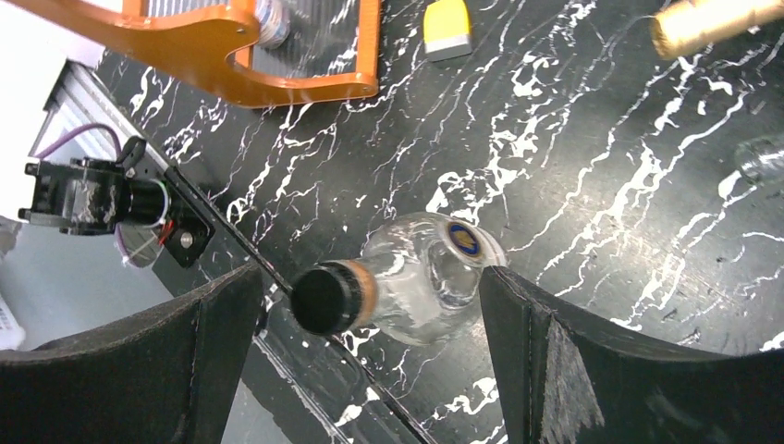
Work out how far the gripper fingertips are from the bottle at pixel (760,152). [mm]
about 262mm
